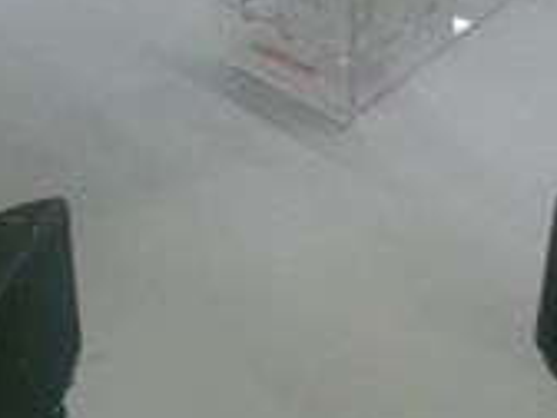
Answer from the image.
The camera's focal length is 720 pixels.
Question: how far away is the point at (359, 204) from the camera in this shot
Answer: It's 11.1 in away.

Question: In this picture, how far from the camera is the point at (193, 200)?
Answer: The camera is 11.3 in from the point at (193, 200).

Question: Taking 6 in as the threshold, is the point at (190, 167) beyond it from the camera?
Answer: Yes

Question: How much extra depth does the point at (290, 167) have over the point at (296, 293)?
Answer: The point at (290, 167) sits 1.8 in further back.

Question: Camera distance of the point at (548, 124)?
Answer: Depth: 12.1 in.

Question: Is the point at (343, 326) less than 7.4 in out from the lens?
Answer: No

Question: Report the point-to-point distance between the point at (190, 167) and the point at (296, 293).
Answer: Looks like 3.2 in.

